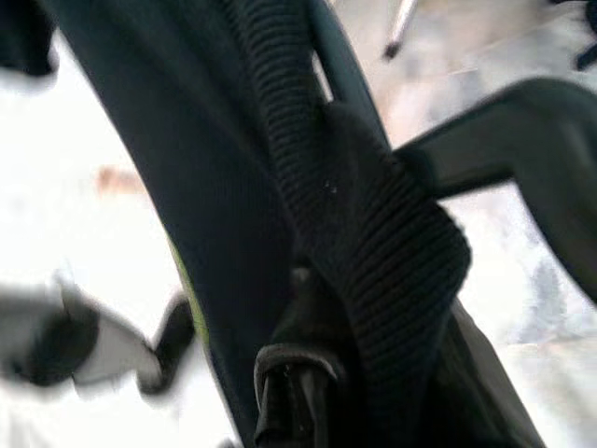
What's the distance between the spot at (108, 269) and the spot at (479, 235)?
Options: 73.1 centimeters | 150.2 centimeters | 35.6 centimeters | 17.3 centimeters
73.1 centimeters
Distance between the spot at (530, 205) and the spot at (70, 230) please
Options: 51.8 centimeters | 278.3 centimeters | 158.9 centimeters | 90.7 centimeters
90.7 centimeters
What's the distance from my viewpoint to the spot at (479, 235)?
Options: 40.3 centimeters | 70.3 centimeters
70.3 centimeters
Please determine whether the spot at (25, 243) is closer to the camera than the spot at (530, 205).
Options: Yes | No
No
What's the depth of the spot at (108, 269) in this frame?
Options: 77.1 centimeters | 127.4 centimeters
77.1 centimeters
